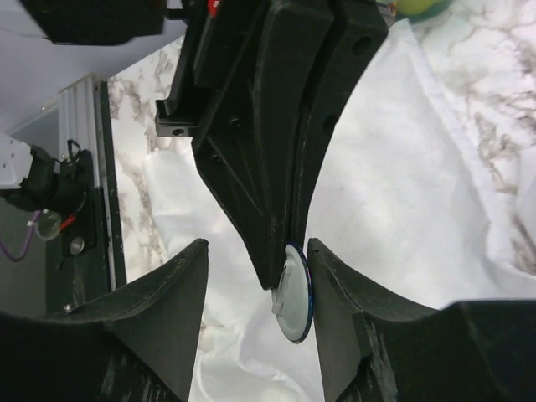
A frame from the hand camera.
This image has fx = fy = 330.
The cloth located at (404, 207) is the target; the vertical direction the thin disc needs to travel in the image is up.
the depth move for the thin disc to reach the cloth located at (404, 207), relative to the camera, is farther
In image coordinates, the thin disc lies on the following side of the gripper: right.
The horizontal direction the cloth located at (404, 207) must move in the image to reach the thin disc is left.
